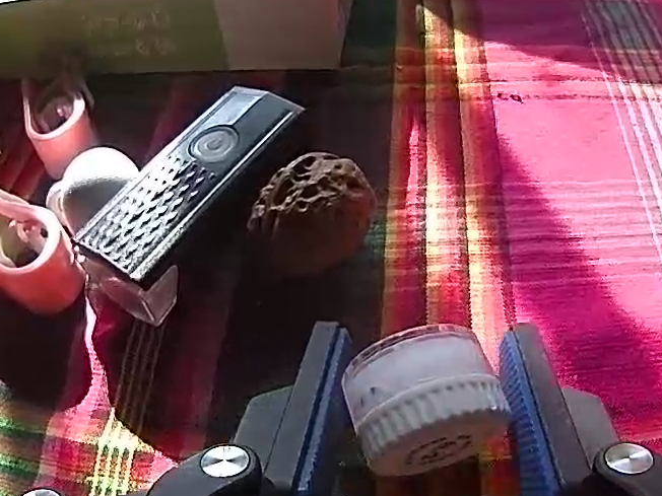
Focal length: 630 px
How wide is the small white ribbed jar at (425,403) where the fingers would close on it?
25 mm

Given the small white ribbed jar at (425,403) and the black remote at (190,200), return the one closer to the camera.
[A] the small white ribbed jar
[B] the black remote
A

The black remote at (190,200) to the small white ribbed jar at (425,403), how far?
[A] 72 mm
[B] 27 mm
[C] 16 mm
[D] 44 mm
A

